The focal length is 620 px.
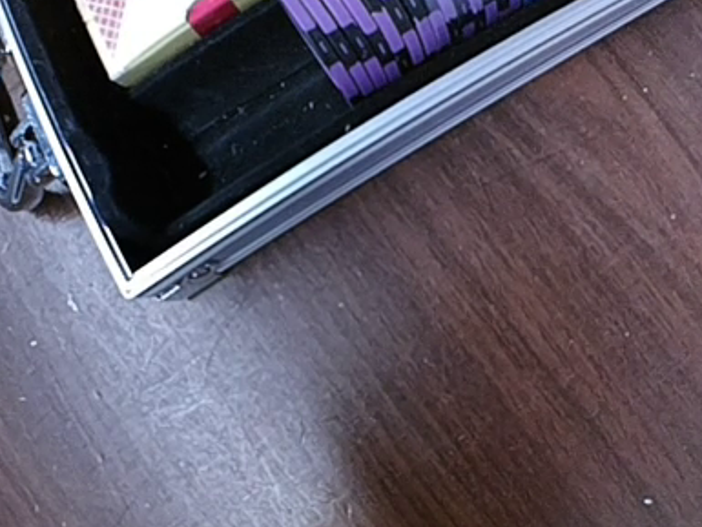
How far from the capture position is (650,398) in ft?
0.494

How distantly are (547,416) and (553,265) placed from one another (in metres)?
0.040

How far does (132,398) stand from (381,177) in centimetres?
9.7

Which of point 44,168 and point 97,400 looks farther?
point 97,400

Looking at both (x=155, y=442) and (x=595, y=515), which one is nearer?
(x=595, y=515)

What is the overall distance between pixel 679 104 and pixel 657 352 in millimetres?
70

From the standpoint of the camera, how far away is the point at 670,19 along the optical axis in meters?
0.157

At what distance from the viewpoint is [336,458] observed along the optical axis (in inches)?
6.42

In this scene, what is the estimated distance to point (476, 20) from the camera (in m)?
0.133

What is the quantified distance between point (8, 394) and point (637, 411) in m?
0.194

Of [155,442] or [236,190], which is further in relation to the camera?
[155,442]

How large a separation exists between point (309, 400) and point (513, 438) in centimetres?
5.6

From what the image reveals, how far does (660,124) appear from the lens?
156 mm

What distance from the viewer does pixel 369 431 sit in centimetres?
16.2

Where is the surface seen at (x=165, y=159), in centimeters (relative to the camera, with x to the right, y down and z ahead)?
(-5.0, -2.8, 16.0)

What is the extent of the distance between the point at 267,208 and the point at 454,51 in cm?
5.7

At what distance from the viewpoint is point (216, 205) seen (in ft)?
0.470

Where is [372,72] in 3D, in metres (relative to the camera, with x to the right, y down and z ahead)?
(0.005, -0.043, 0.134)

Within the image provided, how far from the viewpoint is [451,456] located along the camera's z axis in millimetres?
158

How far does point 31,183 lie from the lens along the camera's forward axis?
16.0 centimetres

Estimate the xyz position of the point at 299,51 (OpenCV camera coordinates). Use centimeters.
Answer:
(-1.4, -5.9, 16.4)
